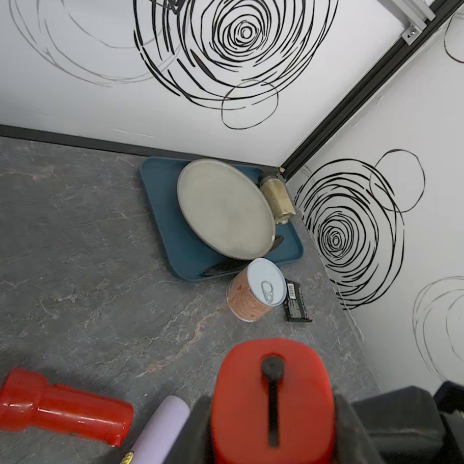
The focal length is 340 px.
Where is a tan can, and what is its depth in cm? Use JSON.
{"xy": [257, 288], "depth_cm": 51.0}
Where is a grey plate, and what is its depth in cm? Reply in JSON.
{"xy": [223, 205], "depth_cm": 62.7}
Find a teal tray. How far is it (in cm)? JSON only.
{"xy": [189, 253], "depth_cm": 53.5}
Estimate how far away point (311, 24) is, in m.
0.56
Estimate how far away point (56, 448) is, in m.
0.33
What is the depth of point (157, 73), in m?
0.53
